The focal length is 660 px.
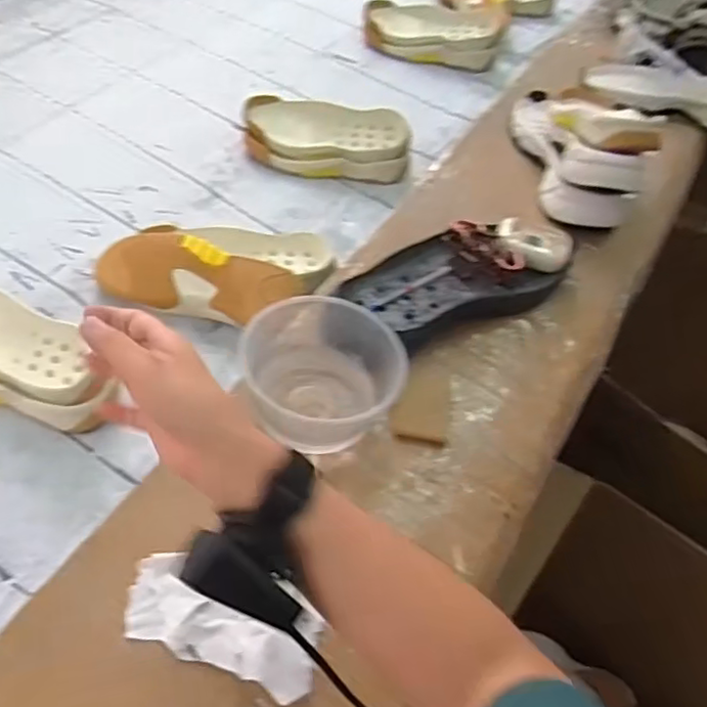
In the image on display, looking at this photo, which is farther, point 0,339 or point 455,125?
point 455,125

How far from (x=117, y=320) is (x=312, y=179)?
1.757ft

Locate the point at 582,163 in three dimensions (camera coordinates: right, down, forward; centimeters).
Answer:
(24.1, -20.5, 78.4)

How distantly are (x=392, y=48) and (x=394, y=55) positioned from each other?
0.037ft

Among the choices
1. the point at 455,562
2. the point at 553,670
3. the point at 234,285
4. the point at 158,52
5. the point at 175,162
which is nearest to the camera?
the point at 553,670

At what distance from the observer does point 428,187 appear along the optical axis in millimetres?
845

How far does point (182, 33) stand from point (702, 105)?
0.76 meters

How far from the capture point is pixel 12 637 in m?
0.41

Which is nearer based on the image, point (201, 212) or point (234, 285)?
point (234, 285)

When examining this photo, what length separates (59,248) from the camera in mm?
708

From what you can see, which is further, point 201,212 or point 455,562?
point 201,212

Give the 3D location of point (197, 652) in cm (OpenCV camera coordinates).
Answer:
(-10.9, 20.8, 43.3)

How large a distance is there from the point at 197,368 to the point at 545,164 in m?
0.65

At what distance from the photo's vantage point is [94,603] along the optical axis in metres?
0.44

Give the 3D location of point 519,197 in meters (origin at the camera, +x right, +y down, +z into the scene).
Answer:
(0.189, -0.183, 0.843)

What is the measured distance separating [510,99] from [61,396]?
2.407ft

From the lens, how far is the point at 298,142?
86.9cm

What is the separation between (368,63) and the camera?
1.10 m

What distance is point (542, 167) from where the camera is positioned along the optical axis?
0.88 m

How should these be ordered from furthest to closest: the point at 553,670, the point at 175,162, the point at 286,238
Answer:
the point at 175,162, the point at 286,238, the point at 553,670

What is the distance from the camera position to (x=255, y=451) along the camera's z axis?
0.35 m

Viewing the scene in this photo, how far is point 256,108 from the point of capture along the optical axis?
0.89 m

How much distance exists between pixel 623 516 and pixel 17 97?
1053 millimetres
